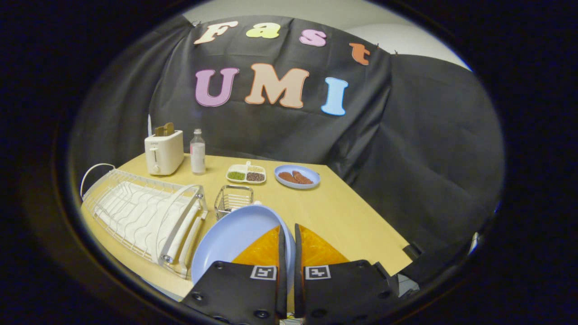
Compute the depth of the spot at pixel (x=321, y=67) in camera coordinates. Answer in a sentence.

Looking through the camera, the spot at pixel (x=321, y=67) is about 73.6 centimeters away.

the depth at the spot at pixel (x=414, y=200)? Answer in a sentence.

The scene depth at the spot at pixel (x=414, y=200) is 67.0 centimeters.

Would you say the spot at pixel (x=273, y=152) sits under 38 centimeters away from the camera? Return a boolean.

False

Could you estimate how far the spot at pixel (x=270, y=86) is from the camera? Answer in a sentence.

The spot at pixel (x=270, y=86) has a depth from the camera of 74.9 centimeters.

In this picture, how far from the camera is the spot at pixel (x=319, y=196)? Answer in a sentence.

The spot at pixel (x=319, y=196) is at a depth of 54.3 centimeters.

